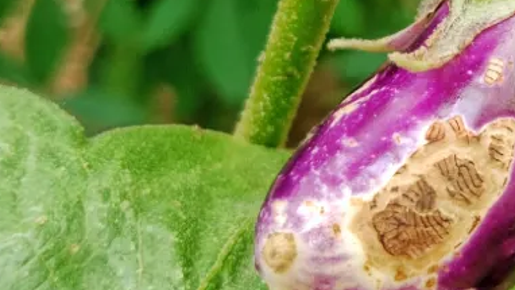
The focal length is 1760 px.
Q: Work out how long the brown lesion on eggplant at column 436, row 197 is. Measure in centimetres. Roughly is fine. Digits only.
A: 3
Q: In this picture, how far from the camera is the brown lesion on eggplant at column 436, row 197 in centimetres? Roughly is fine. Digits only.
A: 30
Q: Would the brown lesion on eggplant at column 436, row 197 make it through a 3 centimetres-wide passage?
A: Yes
